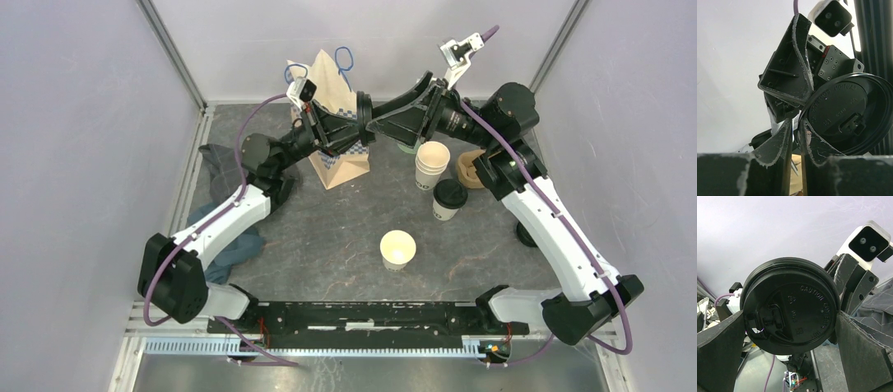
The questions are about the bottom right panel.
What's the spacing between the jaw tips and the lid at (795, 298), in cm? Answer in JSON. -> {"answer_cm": 1.7}
